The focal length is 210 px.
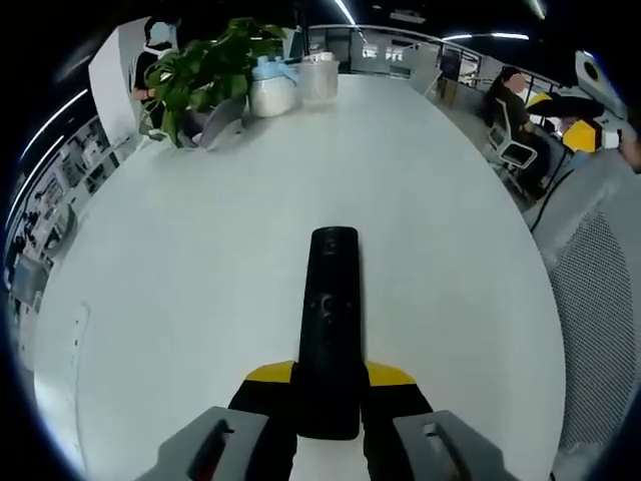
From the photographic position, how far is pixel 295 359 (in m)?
0.13

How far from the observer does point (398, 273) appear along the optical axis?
161 millimetres

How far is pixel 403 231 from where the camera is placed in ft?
0.60

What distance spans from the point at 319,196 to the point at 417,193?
0.11 m

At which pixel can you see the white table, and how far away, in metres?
(180,301), 0.149 metres

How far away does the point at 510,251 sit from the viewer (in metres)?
0.17

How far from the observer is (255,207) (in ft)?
0.68

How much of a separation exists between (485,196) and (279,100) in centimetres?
42.6

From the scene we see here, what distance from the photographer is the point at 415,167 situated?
0.25 meters

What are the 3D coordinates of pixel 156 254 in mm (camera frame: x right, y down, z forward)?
(-199, -5, 180)

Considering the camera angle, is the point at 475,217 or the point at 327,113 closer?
the point at 475,217

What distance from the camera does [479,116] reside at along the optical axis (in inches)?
114.47

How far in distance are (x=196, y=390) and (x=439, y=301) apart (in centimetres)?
19.6

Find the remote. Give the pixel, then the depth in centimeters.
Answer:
[330,326], 11.6 centimeters

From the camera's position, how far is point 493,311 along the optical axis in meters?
0.14

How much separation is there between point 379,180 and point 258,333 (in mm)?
200

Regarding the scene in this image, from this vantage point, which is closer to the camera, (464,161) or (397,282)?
(397,282)

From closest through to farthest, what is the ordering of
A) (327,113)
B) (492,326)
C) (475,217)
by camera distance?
1. (492,326)
2. (475,217)
3. (327,113)

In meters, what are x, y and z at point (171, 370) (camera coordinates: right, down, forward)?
(-0.127, 0.089, 0.114)
